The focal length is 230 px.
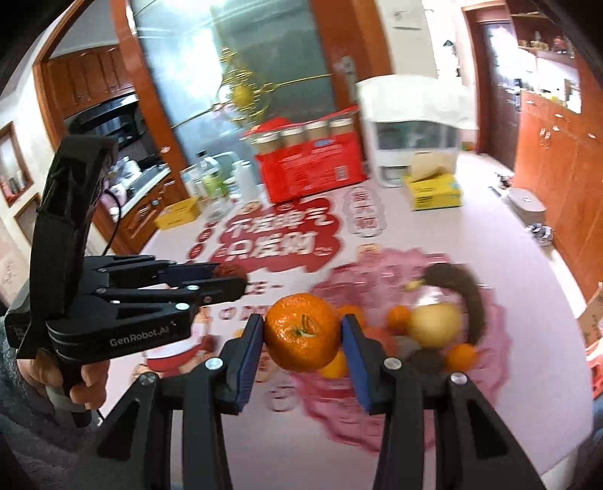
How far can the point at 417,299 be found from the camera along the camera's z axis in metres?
0.310

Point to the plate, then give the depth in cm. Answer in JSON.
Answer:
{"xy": [493, 331], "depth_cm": 20.2}

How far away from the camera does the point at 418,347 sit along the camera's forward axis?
0.273m

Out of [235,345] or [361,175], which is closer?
[235,345]

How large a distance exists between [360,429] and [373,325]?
0.531 feet

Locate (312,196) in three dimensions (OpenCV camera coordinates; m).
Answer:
(0.029, -0.179, 0.637)

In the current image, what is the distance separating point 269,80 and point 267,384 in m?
0.795

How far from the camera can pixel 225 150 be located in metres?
0.748

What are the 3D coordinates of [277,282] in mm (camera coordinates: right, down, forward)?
(-47, 44, 434)

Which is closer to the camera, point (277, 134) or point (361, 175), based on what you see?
point (277, 134)

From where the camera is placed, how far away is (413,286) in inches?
11.92

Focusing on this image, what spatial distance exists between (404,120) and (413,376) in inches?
20.75

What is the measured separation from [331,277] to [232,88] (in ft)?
2.276

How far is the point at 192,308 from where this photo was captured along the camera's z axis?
0.116 m

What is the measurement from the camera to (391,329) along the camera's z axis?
29.2 centimetres

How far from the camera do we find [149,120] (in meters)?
0.614

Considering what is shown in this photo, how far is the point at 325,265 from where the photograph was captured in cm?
43.4

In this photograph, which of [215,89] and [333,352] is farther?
[215,89]
